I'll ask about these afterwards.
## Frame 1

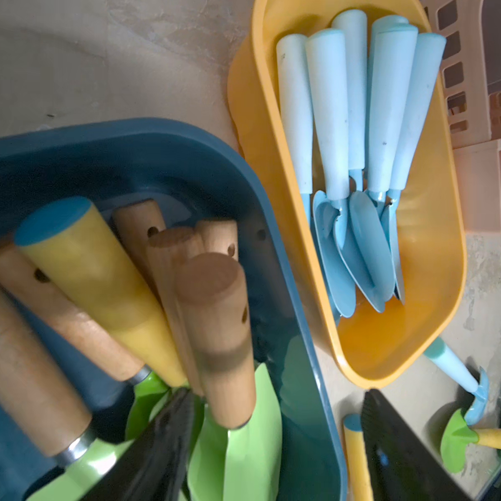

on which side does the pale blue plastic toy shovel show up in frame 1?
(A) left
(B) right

(B)

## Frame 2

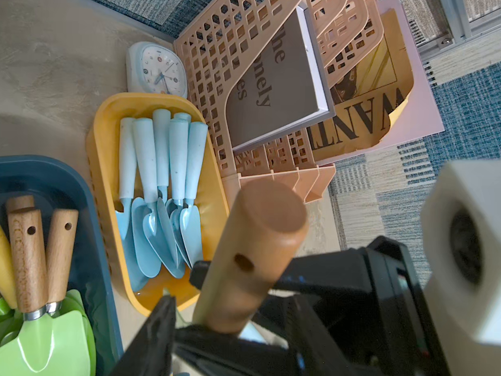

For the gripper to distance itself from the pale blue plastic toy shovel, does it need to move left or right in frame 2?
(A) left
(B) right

(B)

